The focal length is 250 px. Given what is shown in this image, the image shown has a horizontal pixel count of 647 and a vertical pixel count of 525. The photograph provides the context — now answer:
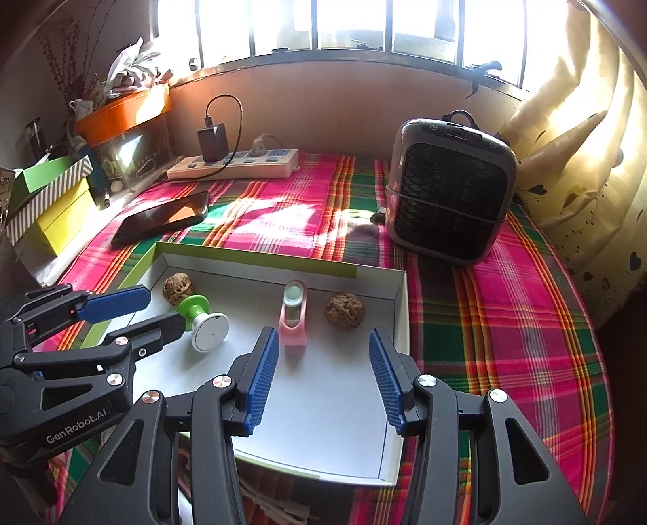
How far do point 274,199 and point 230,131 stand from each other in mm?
311

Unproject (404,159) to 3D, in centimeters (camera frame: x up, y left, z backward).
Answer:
(9.5, -7.1, -18.8)

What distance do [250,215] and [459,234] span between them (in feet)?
0.78

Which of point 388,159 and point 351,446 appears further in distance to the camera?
point 388,159

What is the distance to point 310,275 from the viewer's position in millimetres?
201

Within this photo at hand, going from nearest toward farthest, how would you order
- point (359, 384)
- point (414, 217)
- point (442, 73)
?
point (359, 384) < point (414, 217) < point (442, 73)

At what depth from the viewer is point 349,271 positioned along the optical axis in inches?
7.47

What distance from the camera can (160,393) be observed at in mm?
64

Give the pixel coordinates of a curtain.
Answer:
[574, 162]

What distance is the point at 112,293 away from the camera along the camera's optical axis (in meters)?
0.12

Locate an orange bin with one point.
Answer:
(121, 113)

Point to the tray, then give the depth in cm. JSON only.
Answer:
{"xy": [259, 259], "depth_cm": 20.2}

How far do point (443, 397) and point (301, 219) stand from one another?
0.838ft

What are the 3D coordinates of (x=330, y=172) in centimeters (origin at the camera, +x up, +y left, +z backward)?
(16.3, -1.6, -39.0)

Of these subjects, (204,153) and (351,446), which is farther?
(204,153)

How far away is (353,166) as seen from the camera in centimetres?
41.2

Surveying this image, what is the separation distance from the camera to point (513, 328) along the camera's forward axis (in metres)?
0.18

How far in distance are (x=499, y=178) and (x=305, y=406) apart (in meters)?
0.23

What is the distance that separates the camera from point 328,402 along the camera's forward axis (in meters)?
0.15

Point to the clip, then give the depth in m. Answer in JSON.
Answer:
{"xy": [293, 319], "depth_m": 0.171}

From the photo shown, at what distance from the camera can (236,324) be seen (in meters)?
0.19
